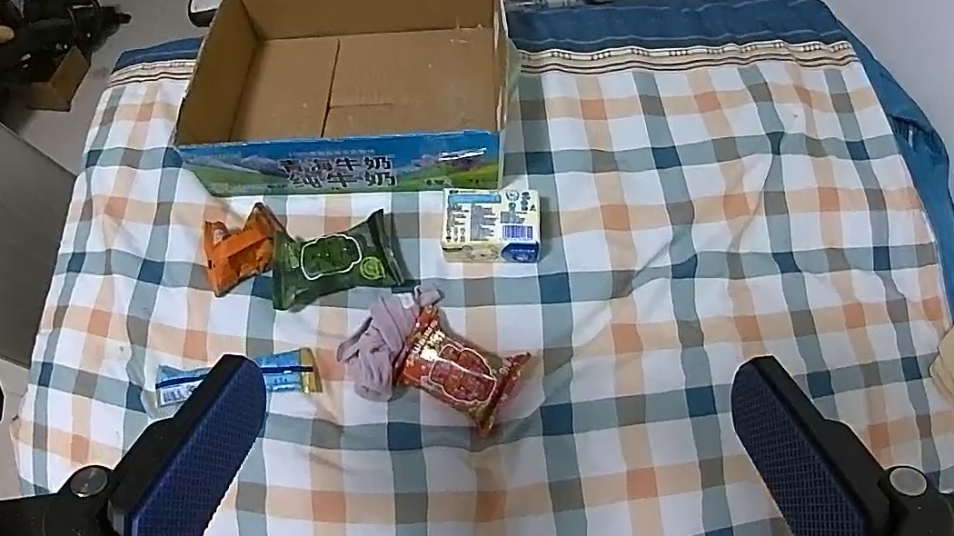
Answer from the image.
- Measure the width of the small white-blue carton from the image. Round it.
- I'd put it at 9 centimeters.
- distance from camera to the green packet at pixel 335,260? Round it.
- I'd say 50 centimeters.
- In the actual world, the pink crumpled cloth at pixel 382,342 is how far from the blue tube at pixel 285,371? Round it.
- Around 10 centimeters, point to point.
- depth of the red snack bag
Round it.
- 48 centimeters or so.
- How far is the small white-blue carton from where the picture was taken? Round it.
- Close to 52 centimeters.
